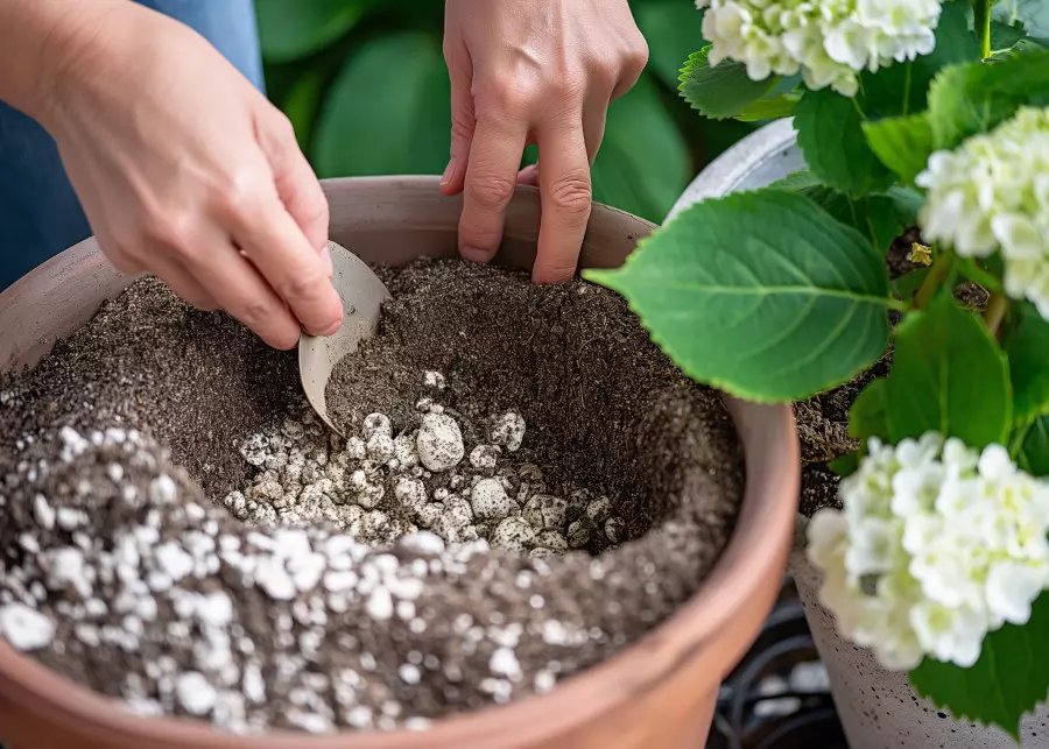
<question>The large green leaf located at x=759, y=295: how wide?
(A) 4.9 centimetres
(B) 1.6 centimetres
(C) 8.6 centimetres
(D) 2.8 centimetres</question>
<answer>C</answer>
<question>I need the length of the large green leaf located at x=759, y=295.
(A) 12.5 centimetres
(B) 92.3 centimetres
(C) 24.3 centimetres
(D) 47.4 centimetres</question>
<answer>A</answer>
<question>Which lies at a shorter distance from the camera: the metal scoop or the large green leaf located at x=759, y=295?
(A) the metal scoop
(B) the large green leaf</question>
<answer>B</answer>
